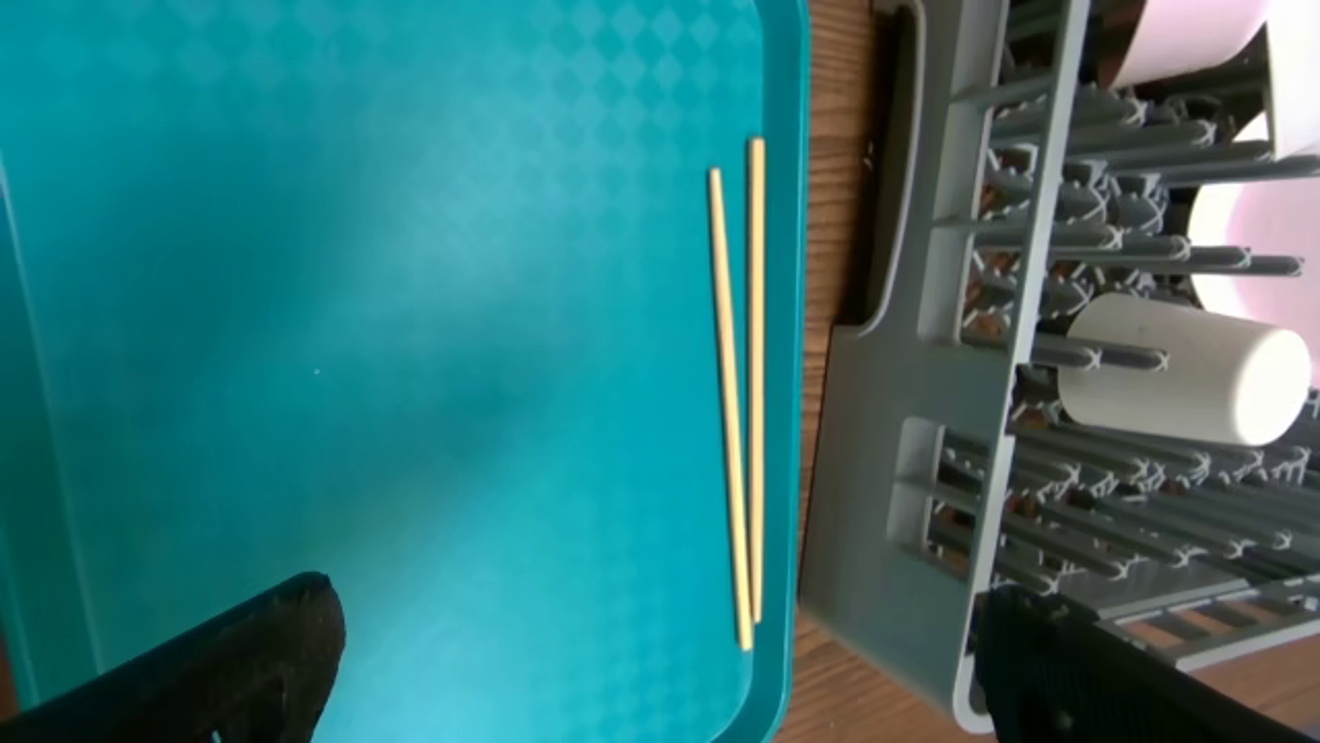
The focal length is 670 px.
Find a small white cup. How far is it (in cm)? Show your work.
Location: (1186, 372)
Edges: (1174, 438), (1193, 308)
Size in the image = √((1193 - 1174)² + (438 - 308)²) = 131 px
Physical size ≈ 6.6 cm
Distance from the camera = focal length × physical size / size in the image = 670 × 6.6 / 131 = 33.8 cm
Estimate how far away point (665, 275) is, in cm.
29.8
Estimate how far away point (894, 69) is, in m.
0.332
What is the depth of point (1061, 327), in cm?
37.1
